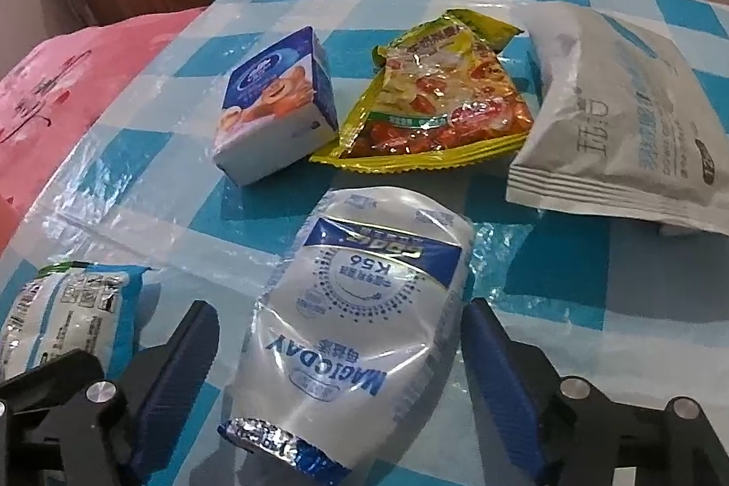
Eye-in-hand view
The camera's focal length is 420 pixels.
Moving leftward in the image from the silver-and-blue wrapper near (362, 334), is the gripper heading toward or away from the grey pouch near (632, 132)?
away from
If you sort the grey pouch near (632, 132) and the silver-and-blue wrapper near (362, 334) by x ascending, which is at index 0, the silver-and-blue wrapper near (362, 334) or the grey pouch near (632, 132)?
the silver-and-blue wrapper
